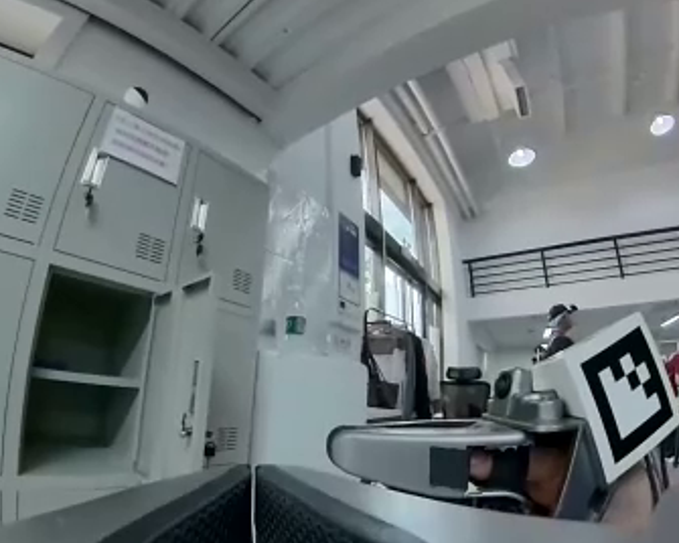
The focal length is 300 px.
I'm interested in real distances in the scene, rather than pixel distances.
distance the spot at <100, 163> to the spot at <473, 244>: 732.0 centimeters
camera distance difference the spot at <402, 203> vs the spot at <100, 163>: 467.2 centimeters
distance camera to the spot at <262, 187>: 101.4 centimeters
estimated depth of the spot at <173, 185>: 70.7 centimeters
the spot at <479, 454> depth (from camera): 13.9 centimeters
